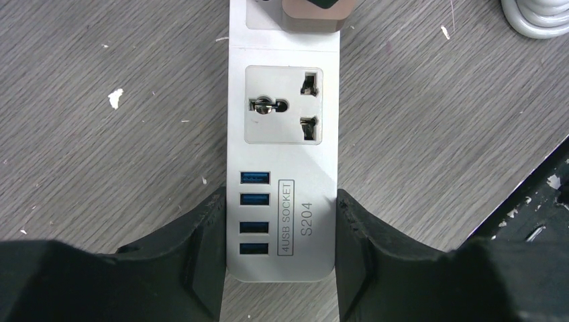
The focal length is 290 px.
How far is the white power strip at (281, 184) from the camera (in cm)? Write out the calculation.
Real size ≈ 10.8 cm
Endpoints: (280, 281), (284, 31)
Size in pixels = sqrt((284 - 280)^2 + (281 - 31)^2) = 250 px
Distance = focal length * real size / size in pixels = 290 * 10.8 / 250 = 12.5 cm
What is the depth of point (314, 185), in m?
0.126
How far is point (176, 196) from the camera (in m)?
0.153
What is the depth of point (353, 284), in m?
0.099
